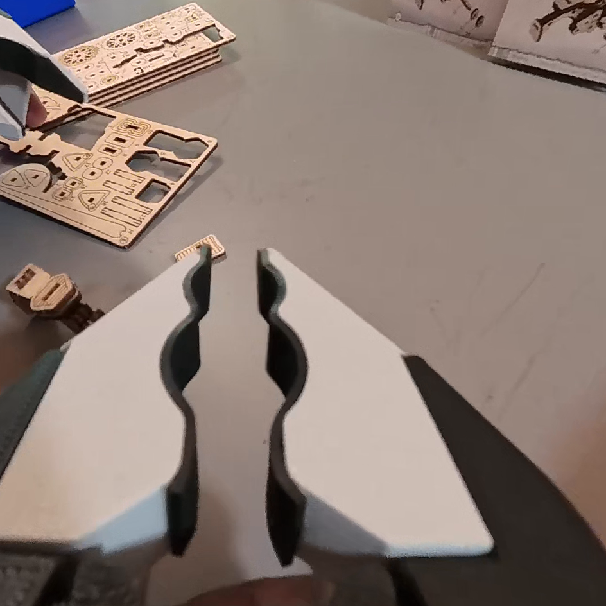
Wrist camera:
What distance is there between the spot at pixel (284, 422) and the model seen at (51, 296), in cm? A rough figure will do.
~15 cm

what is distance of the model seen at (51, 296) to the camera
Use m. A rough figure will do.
~0.19 m

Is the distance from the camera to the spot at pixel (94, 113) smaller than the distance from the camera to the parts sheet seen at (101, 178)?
no

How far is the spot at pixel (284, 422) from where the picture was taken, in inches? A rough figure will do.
~3 in

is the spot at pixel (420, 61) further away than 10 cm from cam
yes

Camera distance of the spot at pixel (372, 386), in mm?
~89 mm

